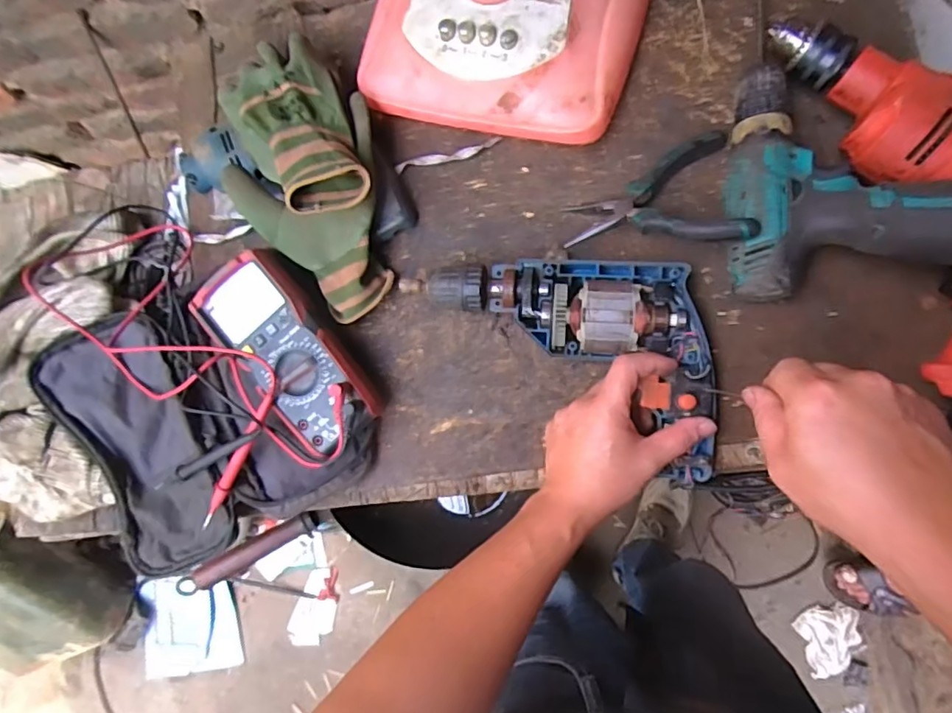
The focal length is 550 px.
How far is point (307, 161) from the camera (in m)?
0.435
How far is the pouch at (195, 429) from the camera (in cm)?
49.4
